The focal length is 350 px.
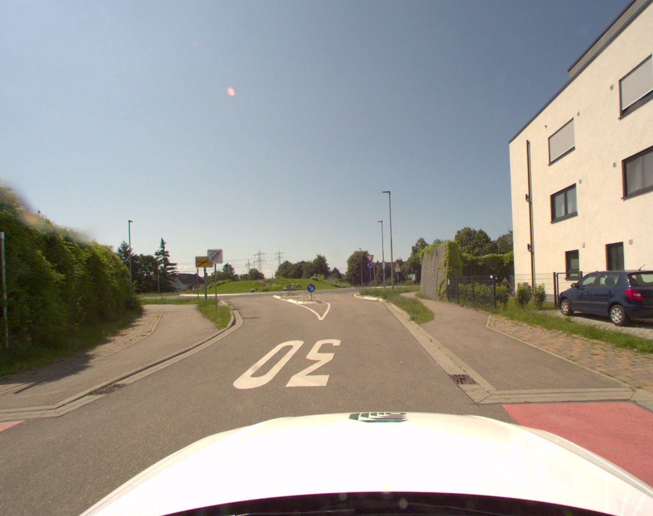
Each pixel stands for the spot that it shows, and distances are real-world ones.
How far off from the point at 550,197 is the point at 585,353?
12.9m

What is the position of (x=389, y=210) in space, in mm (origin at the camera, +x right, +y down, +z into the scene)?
(5008, -3507, 26402)

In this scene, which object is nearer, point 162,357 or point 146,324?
point 162,357

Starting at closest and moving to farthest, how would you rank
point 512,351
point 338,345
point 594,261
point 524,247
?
point 512,351 < point 338,345 < point 594,261 < point 524,247

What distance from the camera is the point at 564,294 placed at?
10.8m

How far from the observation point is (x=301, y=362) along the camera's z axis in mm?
6629

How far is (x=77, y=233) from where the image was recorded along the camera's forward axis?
14.9 metres

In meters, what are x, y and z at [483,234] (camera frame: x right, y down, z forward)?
(32.95, -4.81, 69.16)

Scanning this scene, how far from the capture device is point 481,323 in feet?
34.3

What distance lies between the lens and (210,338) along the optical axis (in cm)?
1078

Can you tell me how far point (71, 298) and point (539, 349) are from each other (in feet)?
46.9

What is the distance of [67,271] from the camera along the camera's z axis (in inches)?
509

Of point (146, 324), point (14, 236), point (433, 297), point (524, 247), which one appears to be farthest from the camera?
point (433, 297)

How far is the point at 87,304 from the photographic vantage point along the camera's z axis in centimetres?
1602

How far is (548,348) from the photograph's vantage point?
6639mm

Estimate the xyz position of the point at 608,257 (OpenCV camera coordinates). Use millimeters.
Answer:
(10796, -38, 12045)

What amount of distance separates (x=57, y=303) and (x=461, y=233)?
237ft

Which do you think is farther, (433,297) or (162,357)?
(433,297)

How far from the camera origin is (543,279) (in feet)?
55.6

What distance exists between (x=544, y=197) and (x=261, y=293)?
33.6 meters

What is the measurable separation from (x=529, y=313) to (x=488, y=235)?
64527 mm

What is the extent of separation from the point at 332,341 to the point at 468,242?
2675 inches
